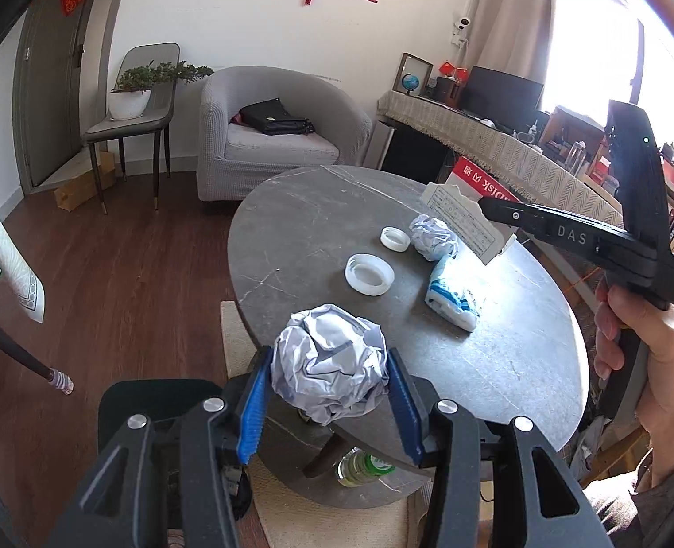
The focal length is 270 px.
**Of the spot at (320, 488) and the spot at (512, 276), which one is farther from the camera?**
The spot at (320, 488)

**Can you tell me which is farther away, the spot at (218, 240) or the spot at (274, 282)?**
The spot at (218, 240)

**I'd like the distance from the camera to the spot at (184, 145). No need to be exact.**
About 129 centimetres

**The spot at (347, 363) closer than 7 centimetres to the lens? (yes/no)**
No

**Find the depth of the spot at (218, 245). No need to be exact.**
About 98 centimetres

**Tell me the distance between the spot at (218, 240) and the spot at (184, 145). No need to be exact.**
About 81 centimetres

